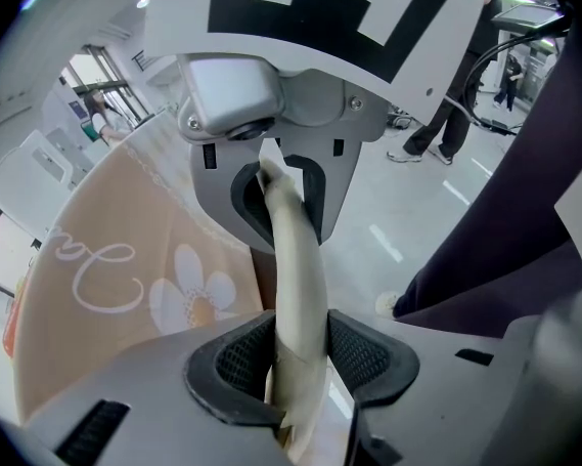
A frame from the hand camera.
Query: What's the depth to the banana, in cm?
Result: In camera coordinates, the banana has a depth of 9.8 centimeters.
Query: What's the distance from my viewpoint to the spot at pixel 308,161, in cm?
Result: Seen from the camera, the spot at pixel 308,161 lies at a depth of 8.3 centimeters.
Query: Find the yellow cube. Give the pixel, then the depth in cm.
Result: No yellow cube in view, so I can't say.
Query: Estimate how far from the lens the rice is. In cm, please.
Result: I can't find the rice in this picture.
